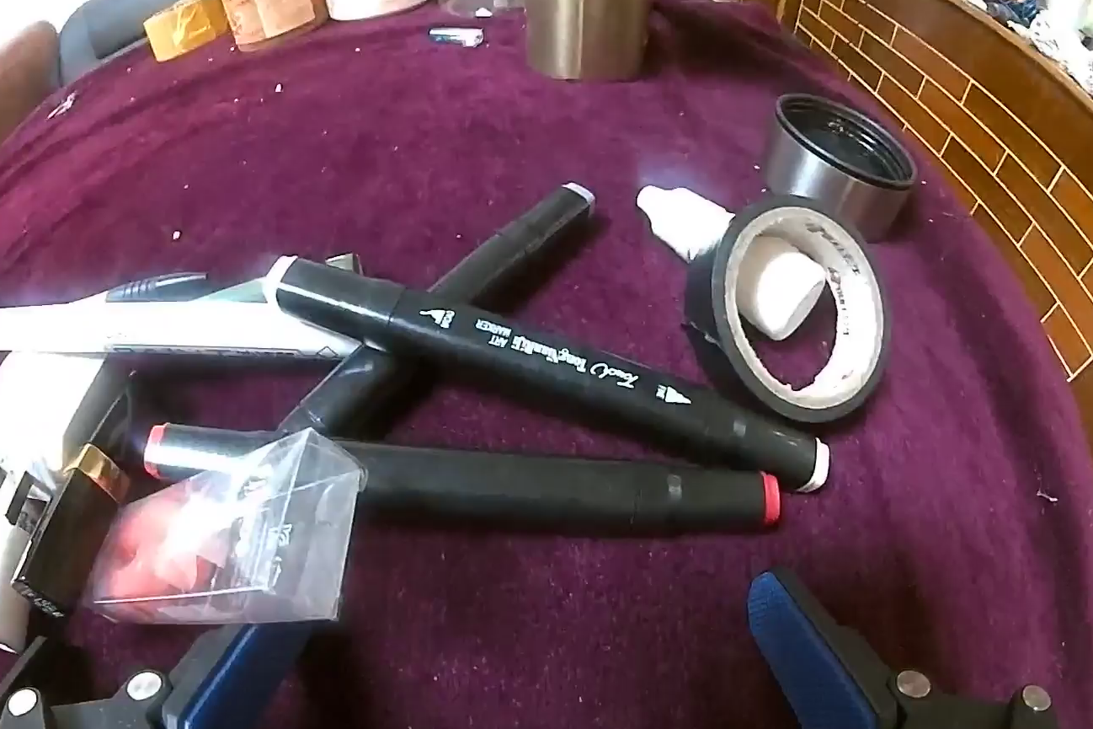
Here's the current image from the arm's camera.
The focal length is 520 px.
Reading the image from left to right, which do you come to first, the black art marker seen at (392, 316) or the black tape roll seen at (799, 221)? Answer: the black art marker
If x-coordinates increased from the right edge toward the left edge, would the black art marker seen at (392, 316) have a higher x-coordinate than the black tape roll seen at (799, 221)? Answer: yes
